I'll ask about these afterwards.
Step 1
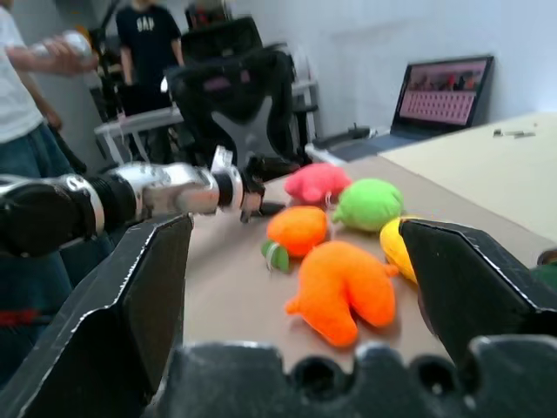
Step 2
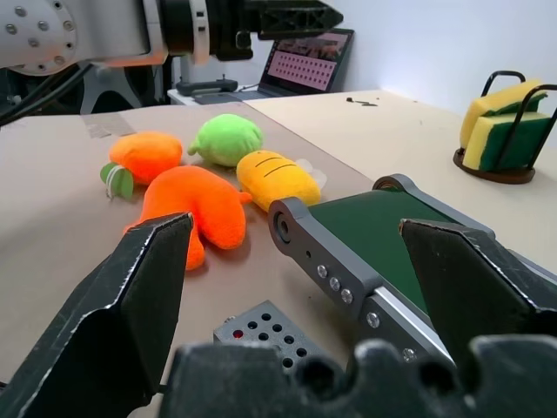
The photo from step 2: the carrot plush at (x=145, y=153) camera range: 14.1 inches
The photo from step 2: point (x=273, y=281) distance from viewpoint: 10.5 inches
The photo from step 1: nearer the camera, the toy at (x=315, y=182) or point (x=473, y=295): point (x=473, y=295)
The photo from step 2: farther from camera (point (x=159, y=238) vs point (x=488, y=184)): point (x=488, y=184)
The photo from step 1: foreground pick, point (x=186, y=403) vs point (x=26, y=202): point (x=186, y=403)
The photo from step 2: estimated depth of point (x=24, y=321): 8.5 inches
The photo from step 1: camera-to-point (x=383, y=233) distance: 15.0 inches
